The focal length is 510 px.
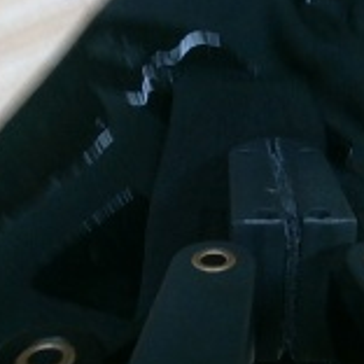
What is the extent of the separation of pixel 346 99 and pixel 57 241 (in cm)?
7.0

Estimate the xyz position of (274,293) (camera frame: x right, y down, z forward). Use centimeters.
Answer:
(1.6, 1.9, 8.3)

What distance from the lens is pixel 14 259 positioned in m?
0.105

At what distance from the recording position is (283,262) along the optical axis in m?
0.082

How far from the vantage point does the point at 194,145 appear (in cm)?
10.2

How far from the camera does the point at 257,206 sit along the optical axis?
84mm

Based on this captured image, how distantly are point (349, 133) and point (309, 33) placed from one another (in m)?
0.028

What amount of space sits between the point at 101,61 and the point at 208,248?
0.059 m

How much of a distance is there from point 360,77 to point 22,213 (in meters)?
0.080

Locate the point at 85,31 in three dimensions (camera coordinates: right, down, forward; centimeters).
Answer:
(-2.3, -3.6, 12.4)

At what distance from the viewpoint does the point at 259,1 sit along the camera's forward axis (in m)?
0.126

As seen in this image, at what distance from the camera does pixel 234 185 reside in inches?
3.54

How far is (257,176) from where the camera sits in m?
0.091

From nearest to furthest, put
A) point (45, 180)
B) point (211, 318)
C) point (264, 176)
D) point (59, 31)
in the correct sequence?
1. point (211, 318)
2. point (264, 176)
3. point (45, 180)
4. point (59, 31)

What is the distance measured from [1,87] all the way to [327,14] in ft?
0.291

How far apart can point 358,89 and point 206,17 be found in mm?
38

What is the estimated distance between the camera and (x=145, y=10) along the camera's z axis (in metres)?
0.119

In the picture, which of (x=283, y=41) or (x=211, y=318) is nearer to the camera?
(x=211, y=318)

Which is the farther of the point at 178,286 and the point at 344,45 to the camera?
the point at 344,45

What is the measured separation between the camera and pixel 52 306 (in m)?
0.103

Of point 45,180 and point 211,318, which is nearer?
point 211,318

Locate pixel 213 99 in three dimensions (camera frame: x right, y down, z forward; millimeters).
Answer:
(7, -17, 106)

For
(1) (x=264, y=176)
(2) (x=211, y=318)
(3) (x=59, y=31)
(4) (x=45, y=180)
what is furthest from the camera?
(3) (x=59, y=31)
